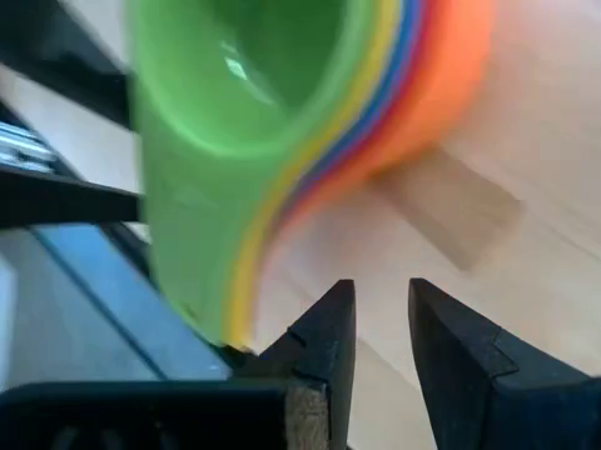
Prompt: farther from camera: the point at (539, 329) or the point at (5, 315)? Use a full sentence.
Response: Checking the point at (539, 329) against the point at (5, 315), the farther from the camera turns out to be the point at (5, 315).

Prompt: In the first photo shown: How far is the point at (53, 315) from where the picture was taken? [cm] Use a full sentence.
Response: Relative to the camera, the point at (53, 315) sits at a depth of 212cm.

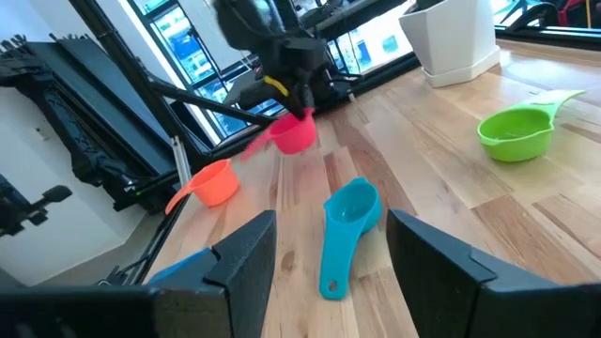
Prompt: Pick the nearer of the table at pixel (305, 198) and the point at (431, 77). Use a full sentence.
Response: Of the table at pixel (305, 198) and the point at (431, 77), the camera is closer to the table at pixel (305, 198).

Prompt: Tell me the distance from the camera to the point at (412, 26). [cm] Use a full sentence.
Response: The point at (412, 26) sits 51cm from the camera.

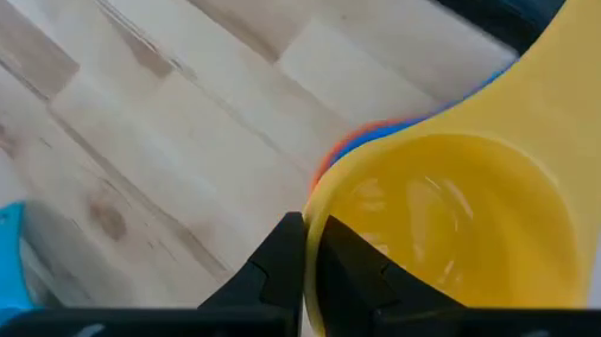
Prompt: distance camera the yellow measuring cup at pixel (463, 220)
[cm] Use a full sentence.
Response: The yellow measuring cup at pixel (463, 220) sits 13cm from the camera.

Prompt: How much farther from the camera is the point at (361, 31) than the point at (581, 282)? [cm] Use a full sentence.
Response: The depth gap between the point at (581, 282) and the farther point at (361, 31) is 13cm.

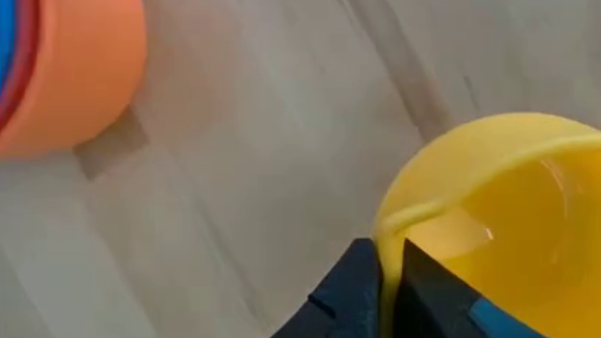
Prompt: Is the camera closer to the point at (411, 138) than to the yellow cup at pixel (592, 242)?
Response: no

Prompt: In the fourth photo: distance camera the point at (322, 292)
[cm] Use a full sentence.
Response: The camera depth at the point at (322, 292) is 8cm.

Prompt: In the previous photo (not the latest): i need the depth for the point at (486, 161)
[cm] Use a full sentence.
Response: The point at (486, 161) appears at a camera distance of 12cm.

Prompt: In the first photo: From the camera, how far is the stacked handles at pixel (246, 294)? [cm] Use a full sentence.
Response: From the lens, the stacked handles at pixel (246, 294) are about 12cm away.

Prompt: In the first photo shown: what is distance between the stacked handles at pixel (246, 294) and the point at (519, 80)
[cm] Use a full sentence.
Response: The direct distance between the stacked handles at pixel (246, 294) and the point at (519, 80) works out to 10cm.

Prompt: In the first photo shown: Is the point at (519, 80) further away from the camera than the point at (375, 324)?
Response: no

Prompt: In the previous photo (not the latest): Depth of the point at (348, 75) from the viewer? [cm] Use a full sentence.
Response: The point at (348, 75) has a depth from the camera of 25cm.

